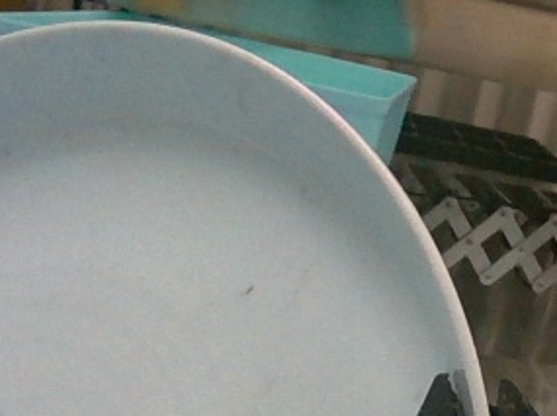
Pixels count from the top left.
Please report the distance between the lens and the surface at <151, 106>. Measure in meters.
0.142
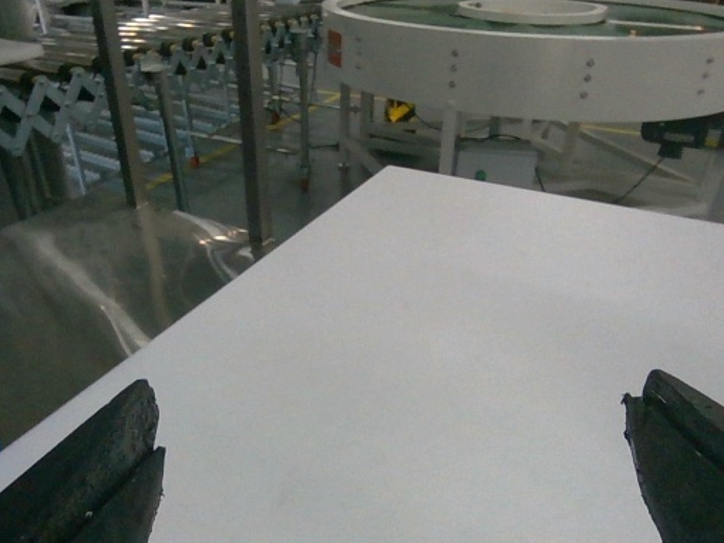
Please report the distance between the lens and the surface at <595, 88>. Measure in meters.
1.663
